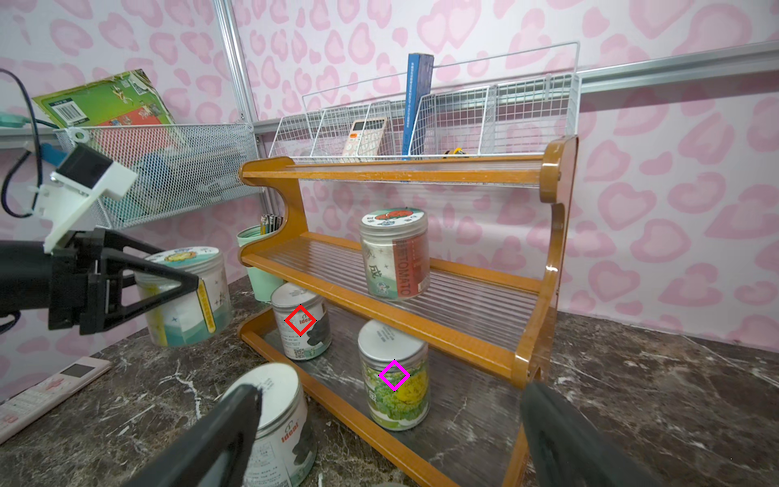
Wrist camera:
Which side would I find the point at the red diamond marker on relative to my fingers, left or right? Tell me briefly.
Going by the photo, left.
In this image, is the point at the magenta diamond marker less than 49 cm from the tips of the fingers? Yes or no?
yes
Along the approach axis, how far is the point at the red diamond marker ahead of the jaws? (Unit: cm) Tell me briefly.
27.1 cm or so.
